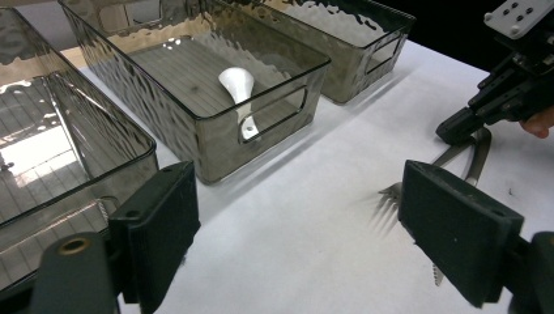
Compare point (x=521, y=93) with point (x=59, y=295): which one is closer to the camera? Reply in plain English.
The nearer to the camera, of point (x=521, y=93) and point (x=59, y=295), is point (x=59, y=295).
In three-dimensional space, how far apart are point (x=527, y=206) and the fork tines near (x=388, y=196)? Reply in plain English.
The straight-line distance between point (x=527, y=206) and the fork tines near (x=388, y=196) is 140mm.
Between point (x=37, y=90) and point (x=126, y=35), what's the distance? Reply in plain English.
Going straight from point (x=37, y=90) to point (x=126, y=35) covers 125mm.
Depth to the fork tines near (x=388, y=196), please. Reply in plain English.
As far as I can tell, the fork tines near (x=388, y=196) are 262mm from the camera.
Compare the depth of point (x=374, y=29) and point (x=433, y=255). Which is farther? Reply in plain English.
For point (x=374, y=29) versus point (x=433, y=255), the deeper object is point (x=374, y=29).
